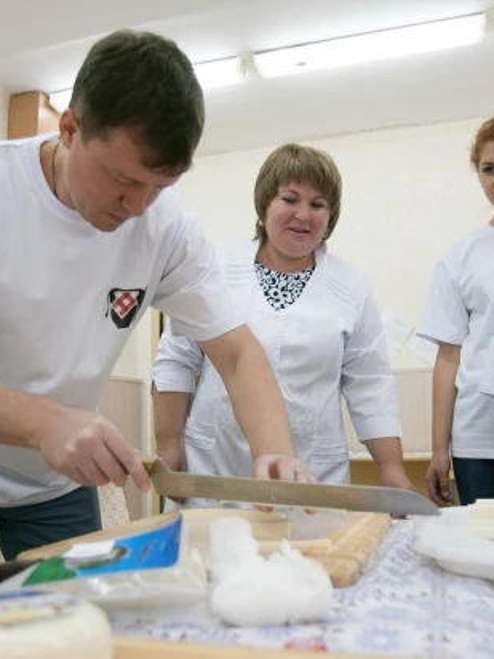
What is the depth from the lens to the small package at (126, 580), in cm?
62.1
